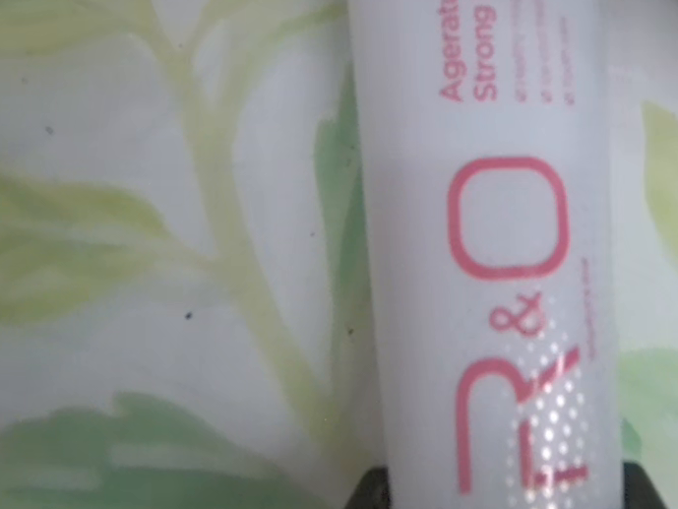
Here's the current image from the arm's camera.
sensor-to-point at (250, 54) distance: 104 mm
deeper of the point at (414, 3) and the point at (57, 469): the point at (57, 469)
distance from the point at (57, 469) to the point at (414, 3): 77 mm
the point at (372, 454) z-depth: 104 mm
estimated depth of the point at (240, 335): 106 mm
